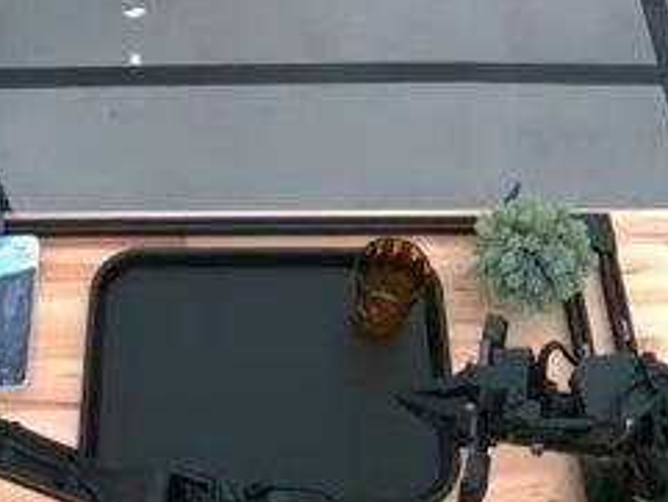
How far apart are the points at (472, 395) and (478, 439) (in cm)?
5.3
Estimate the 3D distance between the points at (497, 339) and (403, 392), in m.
0.099
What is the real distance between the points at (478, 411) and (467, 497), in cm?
8.6
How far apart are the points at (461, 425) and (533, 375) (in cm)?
7.8
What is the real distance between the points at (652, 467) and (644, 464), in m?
0.009
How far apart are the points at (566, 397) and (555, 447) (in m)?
0.046
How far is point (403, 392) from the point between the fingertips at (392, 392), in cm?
1.3
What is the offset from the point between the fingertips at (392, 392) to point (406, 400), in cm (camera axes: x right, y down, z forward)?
1.1, 0.7, -1.2
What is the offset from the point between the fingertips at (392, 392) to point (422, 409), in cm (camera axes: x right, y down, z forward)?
2.5, 1.5, -1.7
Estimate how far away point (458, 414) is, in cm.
79.2
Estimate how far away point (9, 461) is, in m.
0.707
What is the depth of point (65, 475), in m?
0.737
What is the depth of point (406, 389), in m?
0.832
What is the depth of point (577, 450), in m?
0.788
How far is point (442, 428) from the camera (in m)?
0.834
